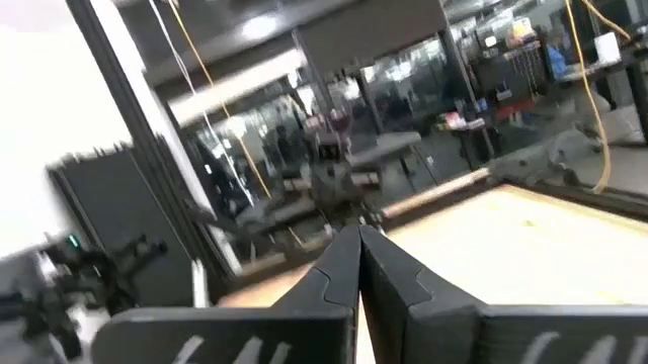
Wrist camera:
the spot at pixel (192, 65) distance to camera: 3.43 m
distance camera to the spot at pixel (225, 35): 3.37 m
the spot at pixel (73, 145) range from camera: 2.89 m
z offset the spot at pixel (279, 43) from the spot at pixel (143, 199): 0.58 m
